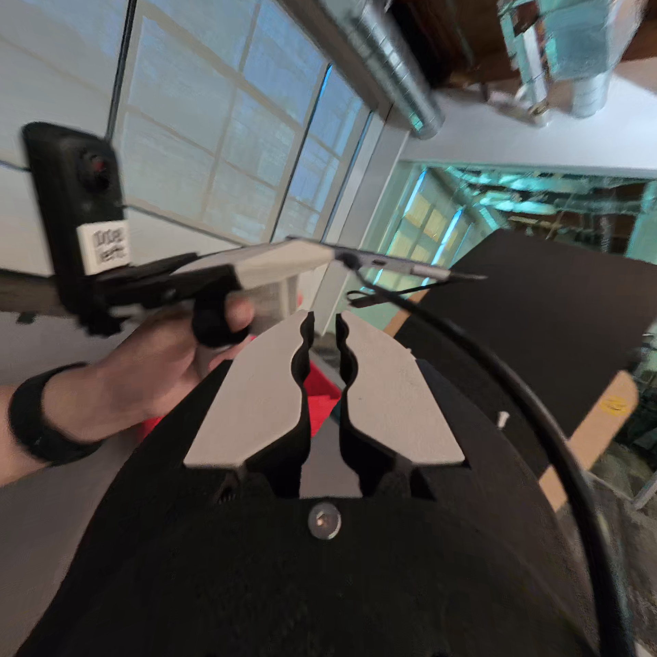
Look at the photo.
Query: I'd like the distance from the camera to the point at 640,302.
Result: 39.8 centimeters.
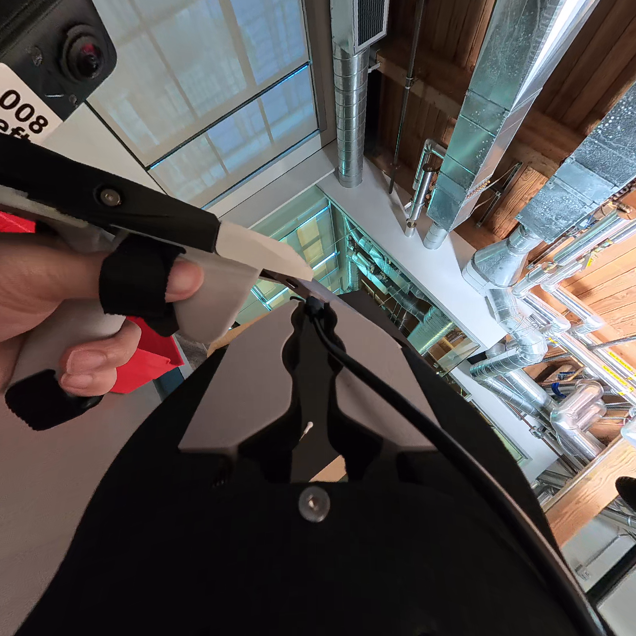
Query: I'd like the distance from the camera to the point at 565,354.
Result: 267.7 centimeters.
